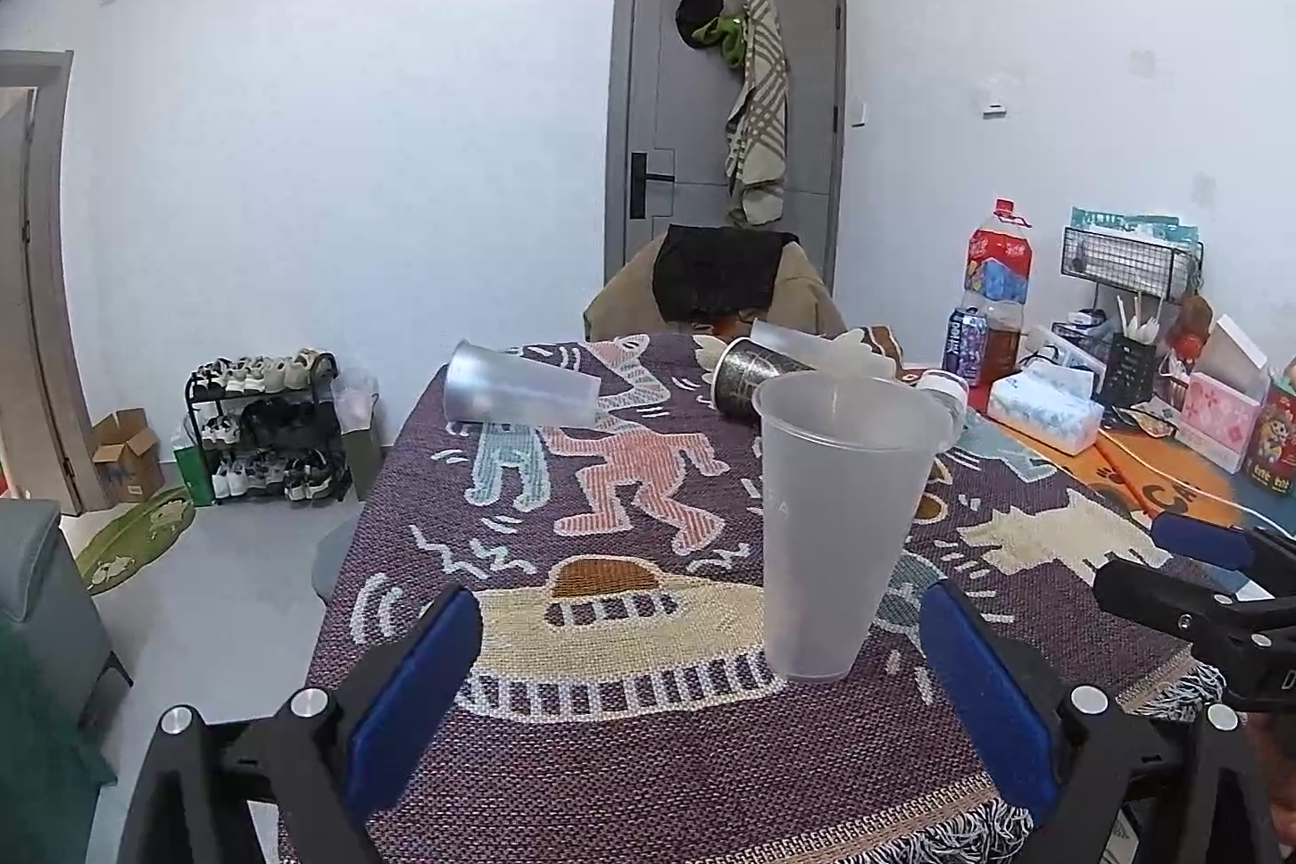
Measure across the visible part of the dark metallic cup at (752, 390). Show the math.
Real span ≈ 7.9 cm
Endpoints: (740, 419), (771, 349)
Span in pixels = √((771 - 740)² + (419 - 349)²) = 77 px
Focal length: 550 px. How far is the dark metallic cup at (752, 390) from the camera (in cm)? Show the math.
Distance from the camera = focal length · real span / span in pixels = 550 · 7.9 / 77 = 56.4 cm
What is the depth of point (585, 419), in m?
0.56
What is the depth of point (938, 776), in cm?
21.1
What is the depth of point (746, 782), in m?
0.22
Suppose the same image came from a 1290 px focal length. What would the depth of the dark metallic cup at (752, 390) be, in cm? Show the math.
Distance from the camera = focal length · real span / span in pixels = 1290 · 7.9 / 77 = 132.4 cm
